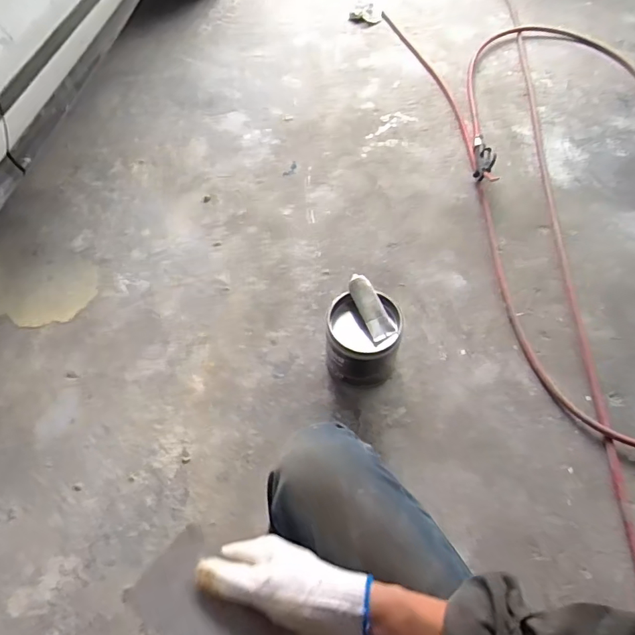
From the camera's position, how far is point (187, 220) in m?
1.334

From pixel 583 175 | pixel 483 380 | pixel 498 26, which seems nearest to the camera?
pixel 483 380

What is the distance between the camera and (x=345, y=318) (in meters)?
1.033

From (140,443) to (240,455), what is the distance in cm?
21.1

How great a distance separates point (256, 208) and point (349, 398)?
602 mm

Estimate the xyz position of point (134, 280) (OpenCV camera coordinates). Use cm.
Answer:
(-45.7, -9.3, 122.3)

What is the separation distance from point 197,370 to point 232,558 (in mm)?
689

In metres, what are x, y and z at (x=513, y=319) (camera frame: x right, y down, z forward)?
(0.456, 0.004, 1.135)

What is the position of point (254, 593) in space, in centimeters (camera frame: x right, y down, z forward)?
(-4.9, 21.4, 37.9)

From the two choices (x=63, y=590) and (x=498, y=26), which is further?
(x=498, y=26)

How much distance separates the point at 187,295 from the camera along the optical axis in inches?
46.77

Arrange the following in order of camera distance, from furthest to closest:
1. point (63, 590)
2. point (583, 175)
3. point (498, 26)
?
point (498, 26)
point (583, 175)
point (63, 590)

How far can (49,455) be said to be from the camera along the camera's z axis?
3.267ft

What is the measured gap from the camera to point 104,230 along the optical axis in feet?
4.240

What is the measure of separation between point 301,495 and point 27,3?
41.35 inches

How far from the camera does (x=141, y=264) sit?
1243 mm

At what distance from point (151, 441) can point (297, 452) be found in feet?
2.052

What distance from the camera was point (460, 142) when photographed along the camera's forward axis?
144.8 centimetres

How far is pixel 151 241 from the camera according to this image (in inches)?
49.94

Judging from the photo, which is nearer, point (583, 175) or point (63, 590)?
point (63, 590)

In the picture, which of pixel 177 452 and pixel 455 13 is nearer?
pixel 177 452

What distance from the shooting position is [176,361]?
1.083m

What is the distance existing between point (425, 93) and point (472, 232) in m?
0.598
